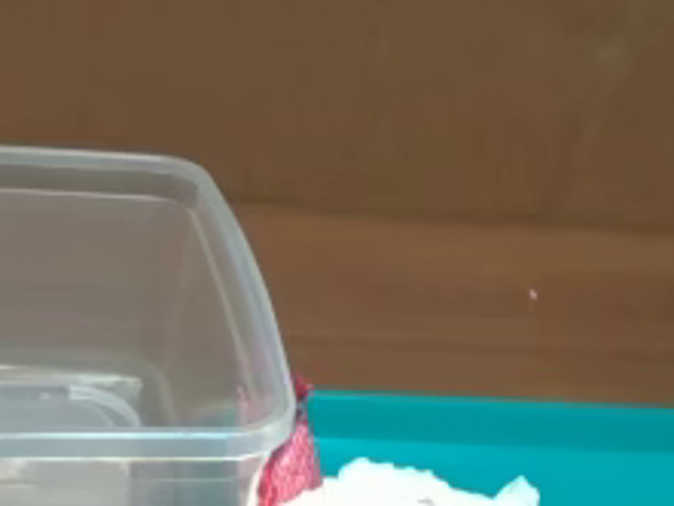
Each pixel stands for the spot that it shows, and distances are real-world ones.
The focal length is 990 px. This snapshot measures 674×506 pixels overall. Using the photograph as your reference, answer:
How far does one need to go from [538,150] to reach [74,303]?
1.183 ft

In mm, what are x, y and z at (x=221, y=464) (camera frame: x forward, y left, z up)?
(234, 28, -51)

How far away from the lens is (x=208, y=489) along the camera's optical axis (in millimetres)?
239

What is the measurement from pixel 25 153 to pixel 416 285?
0.860 ft

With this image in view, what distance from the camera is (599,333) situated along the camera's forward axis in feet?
1.819

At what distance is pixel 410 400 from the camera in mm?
425

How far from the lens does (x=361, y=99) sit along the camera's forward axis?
0.620 meters

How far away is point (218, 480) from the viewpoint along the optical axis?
0.237m

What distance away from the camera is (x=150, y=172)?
0.379 meters

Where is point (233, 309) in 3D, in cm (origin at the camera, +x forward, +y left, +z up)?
(30.9, 3.3, -1.8)

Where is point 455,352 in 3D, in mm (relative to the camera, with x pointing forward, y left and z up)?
(507, -57, -50)

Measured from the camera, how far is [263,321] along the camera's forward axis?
0.949 ft

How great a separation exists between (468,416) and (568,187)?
0.941ft

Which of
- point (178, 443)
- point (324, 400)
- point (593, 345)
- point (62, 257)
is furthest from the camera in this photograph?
point (593, 345)

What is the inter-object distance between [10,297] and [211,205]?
0.102 meters

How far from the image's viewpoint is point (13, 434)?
8.63 inches

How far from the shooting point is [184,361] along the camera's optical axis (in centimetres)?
37.9

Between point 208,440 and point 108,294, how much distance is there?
185 millimetres

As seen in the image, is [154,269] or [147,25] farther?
[147,25]

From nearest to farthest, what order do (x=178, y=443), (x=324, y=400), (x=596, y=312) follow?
(x=178, y=443)
(x=324, y=400)
(x=596, y=312)

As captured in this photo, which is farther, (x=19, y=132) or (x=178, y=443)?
(x=19, y=132)

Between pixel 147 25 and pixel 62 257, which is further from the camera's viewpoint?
pixel 147 25

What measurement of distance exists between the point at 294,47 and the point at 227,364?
33.2 cm
